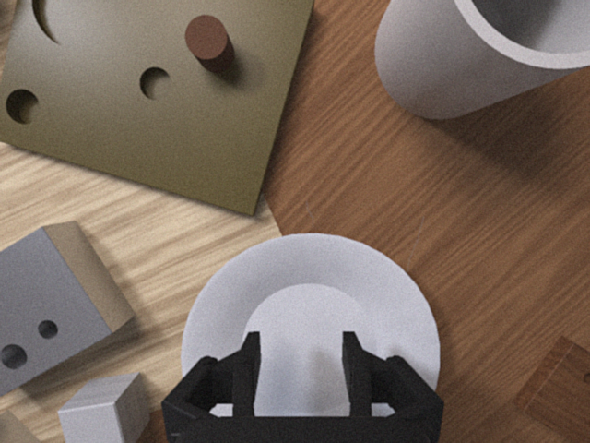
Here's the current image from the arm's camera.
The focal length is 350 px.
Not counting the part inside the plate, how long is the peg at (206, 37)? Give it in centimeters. 2.1
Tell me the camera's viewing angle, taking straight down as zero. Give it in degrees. 6
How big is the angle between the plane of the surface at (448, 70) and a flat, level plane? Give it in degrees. 90
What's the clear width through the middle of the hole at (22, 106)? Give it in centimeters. 1.9
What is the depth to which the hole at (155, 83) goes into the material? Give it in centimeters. 0.7
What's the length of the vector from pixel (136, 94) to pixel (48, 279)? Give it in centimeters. 11.0
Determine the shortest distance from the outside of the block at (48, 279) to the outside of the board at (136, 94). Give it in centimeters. 3.4
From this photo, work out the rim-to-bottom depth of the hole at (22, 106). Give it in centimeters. 0.9
